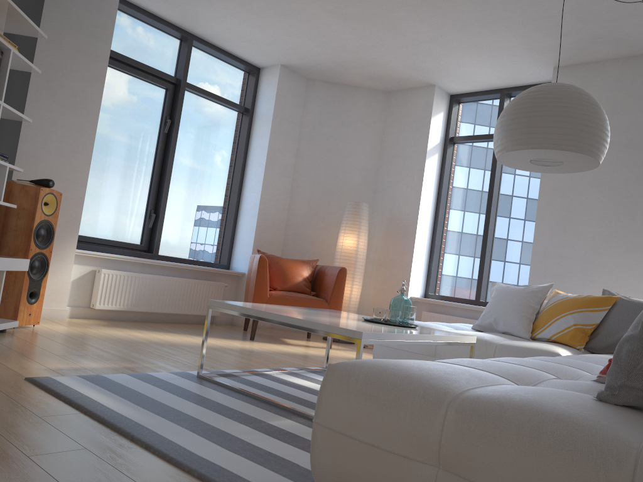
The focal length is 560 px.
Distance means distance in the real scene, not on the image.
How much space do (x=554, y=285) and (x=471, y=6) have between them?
256 cm

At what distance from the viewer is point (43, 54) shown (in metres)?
4.43

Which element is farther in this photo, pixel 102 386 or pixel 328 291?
pixel 328 291

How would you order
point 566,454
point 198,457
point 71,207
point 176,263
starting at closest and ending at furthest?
point 566,454 < point 198,457 < point 71,207 < point 176,263

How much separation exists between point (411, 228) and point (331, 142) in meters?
1.43

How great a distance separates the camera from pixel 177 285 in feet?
18.2

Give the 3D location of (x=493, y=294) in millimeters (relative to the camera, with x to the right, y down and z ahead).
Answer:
(1347, 421, 4368)

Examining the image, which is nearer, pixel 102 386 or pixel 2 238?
pixel 102 386

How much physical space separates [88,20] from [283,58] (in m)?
2.14

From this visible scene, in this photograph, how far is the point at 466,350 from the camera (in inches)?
142

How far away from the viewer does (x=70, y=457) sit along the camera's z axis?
1.70m

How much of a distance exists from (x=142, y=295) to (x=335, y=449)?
4108mm

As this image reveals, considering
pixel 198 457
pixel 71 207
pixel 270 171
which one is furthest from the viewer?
pixel 270 171

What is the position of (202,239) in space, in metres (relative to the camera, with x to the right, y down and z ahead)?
(-1.33, -0.02, 6.24)

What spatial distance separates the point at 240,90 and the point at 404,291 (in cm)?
409

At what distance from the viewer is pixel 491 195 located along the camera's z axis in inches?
236

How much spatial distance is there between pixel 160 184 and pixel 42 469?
14.6 feet

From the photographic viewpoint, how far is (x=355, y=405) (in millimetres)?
1516

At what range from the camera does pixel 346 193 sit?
6611mm

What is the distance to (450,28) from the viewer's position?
4.93m

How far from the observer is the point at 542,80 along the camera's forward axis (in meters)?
5.74

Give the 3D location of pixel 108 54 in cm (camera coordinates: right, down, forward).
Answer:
(-185, -162, 483)

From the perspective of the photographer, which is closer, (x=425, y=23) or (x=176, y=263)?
(x=425, y=23)
